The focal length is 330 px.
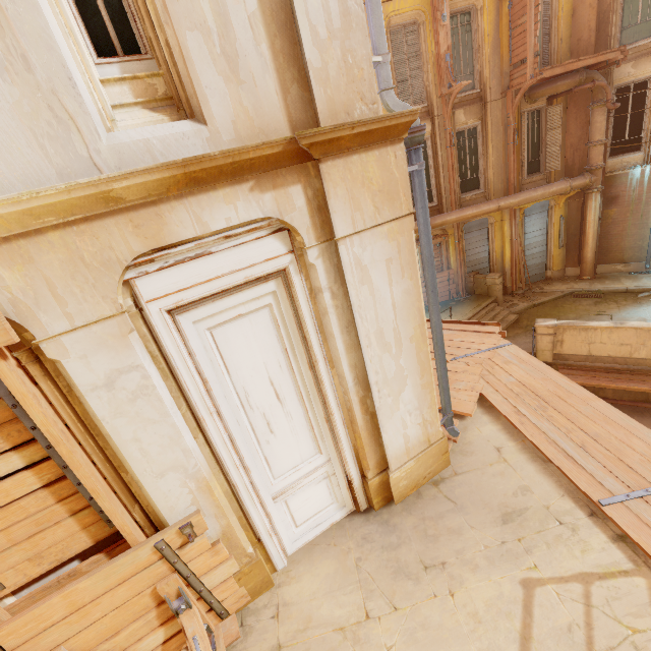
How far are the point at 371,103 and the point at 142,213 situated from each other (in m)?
2.34

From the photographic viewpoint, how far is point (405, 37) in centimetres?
1214

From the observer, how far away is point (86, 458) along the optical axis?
2.88 metres

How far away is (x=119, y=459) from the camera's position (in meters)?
2.97

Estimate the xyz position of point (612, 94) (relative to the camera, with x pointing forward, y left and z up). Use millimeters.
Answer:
(12688, -11201, 9020)

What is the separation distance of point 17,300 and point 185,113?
1930 millimetres

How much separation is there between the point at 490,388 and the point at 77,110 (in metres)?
6.78

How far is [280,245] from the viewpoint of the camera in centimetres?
314

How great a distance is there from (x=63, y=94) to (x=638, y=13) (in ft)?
63.3

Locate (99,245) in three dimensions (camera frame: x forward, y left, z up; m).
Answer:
(2.42, 1.68, 0.59)

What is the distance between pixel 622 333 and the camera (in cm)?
1022

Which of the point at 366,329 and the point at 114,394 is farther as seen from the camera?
the point at 366,329

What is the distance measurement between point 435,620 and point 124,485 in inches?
135

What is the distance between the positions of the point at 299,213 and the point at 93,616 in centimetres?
427

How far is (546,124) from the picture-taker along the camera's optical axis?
45.8ft

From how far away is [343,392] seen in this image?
3.92 metres

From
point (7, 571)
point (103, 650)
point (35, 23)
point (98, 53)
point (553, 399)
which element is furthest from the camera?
point (553, 399)

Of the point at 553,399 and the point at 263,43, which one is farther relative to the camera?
the point at 553,399

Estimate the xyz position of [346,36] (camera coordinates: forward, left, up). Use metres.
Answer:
(2.88, -0.18, 2.56)

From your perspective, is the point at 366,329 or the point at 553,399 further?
the point at 553,399

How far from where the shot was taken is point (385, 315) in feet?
12.2

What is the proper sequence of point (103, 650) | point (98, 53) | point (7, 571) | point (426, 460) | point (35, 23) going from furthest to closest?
point (426, 460)
point (103, 650)
point (7, 571)
point (98, 53)
point (35, 23)

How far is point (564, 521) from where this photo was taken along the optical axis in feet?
12.8
